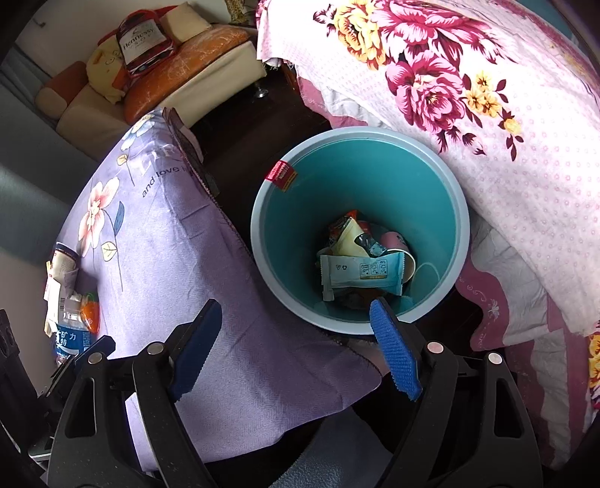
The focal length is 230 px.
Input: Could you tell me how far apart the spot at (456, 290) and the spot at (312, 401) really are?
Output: 43.9 centimeters
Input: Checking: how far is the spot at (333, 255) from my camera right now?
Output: 35.1 centimeters
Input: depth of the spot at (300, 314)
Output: 20.6 centimeters
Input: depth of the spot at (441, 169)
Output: 20.7 centimeters
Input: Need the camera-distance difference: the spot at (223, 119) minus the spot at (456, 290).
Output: 62.0 centimeters
